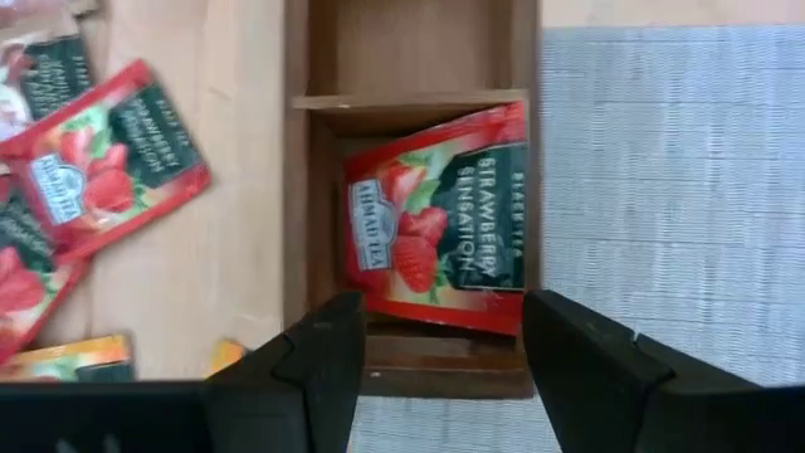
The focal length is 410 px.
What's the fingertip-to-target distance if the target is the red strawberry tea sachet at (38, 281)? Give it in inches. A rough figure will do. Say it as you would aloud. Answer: seven inches
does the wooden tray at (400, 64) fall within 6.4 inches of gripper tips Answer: yep
